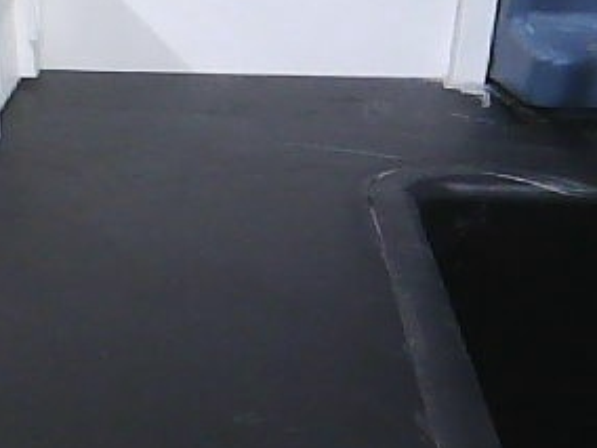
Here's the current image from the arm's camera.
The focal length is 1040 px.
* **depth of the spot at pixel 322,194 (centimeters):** 60.8
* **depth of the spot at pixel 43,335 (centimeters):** 45.3
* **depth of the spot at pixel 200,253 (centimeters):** 53.5
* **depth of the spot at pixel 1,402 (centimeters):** 40.5
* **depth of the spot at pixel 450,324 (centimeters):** 48.8
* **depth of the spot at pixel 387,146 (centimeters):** 68.3
